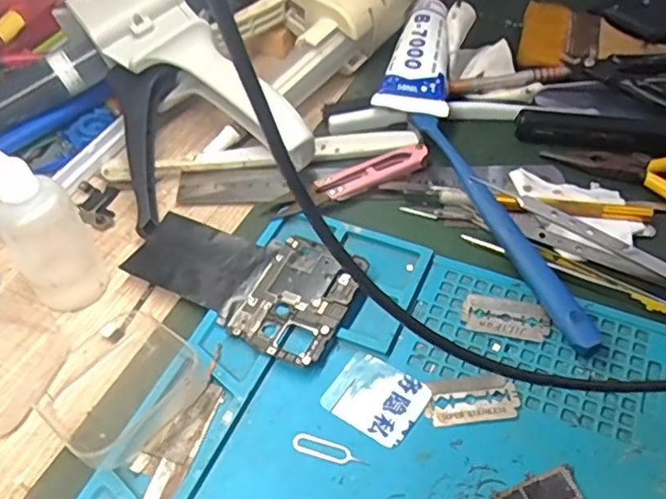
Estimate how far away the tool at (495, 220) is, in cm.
32.4
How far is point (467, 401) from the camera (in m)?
0.267
